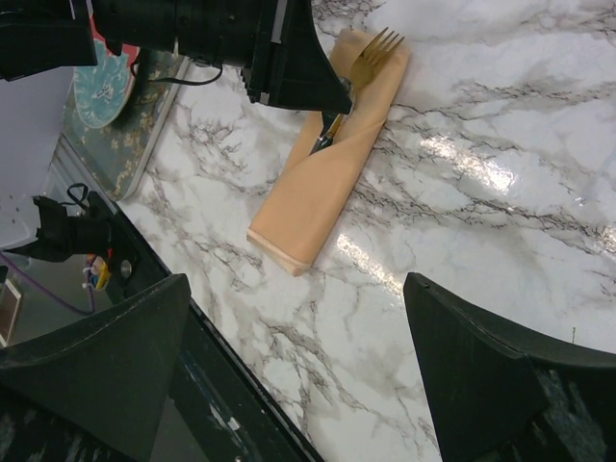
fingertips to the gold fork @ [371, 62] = 27 cm
